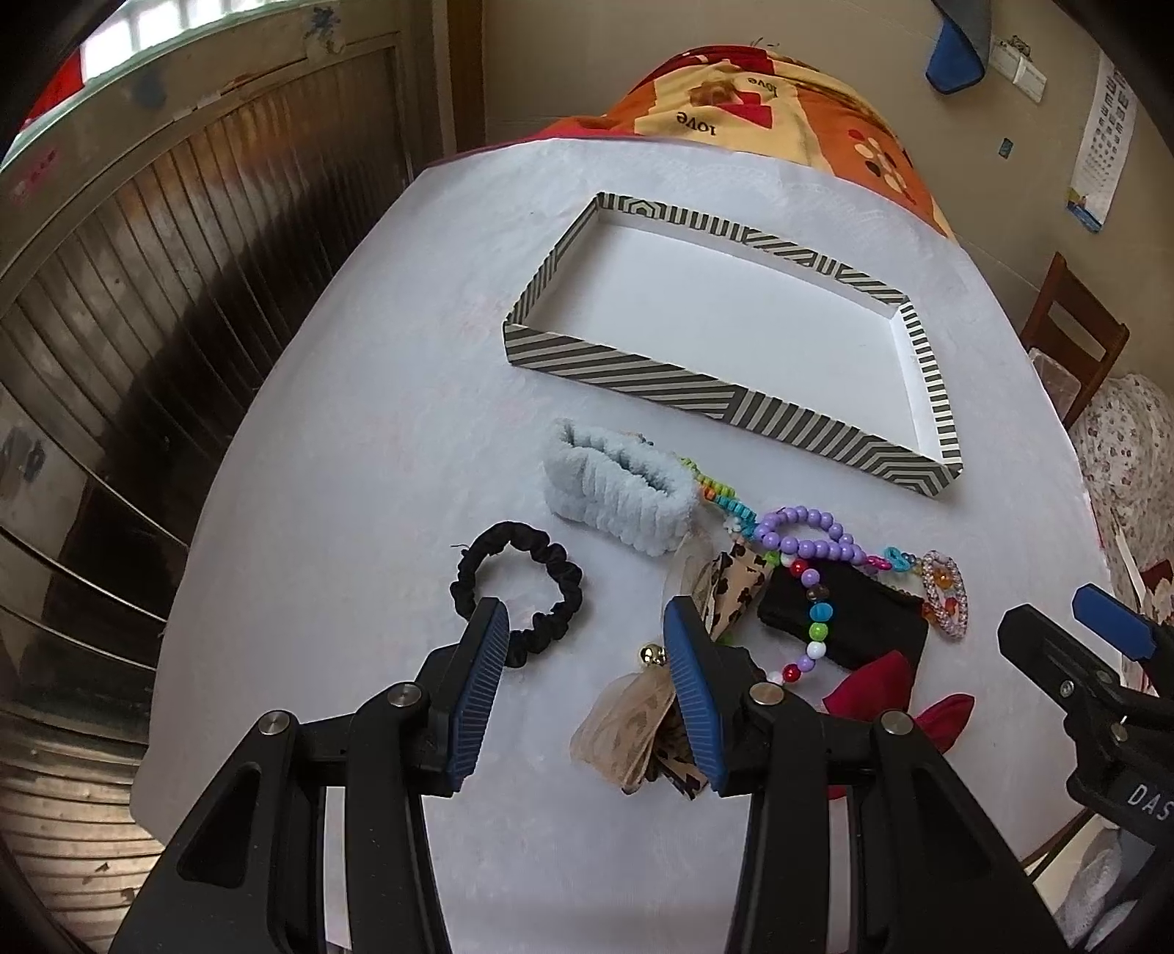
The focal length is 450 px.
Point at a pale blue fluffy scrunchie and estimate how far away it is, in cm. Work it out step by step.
Location: (621, 485)
Endpoints: (543, 453), (692, 518)
Span in pixels = √((692 − 543)² + (518 − 453)²) = 163 px
Actual span ≈ 7.6 cm
Depth = focal length × actual span ÷ span in pixels = 450 × 7.6 ÷ 163 = 21.0 cm
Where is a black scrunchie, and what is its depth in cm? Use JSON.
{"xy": [523, 588], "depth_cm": 22.0}
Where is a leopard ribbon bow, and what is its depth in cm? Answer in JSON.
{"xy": [646, 723], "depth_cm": 16.6}
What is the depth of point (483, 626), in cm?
10.1
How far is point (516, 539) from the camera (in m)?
0.21
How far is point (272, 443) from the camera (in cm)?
24.9
